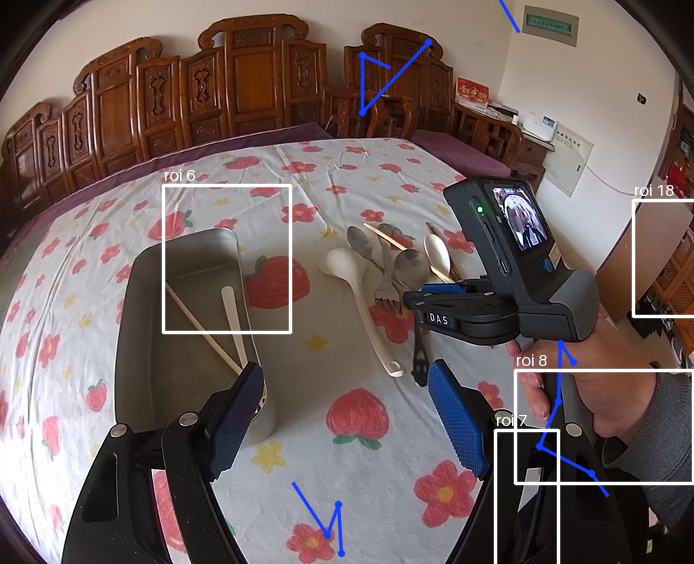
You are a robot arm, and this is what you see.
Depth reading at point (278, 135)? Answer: Estimated at 97.1cm.
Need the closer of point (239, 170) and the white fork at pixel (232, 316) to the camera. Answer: The white fork at pixel (232, 316) is nearer the lens.
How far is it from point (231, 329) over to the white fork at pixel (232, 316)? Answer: It comes to 1.5cm.
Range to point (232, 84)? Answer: Roughly 84.1cm.
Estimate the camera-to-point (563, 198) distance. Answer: About 122.7cm from the camera.
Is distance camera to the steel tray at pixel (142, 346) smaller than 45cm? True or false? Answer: True.
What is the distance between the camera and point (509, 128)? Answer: I'd say 95.0cm.
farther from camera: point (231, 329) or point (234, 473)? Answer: Point (231, 329) is farther.
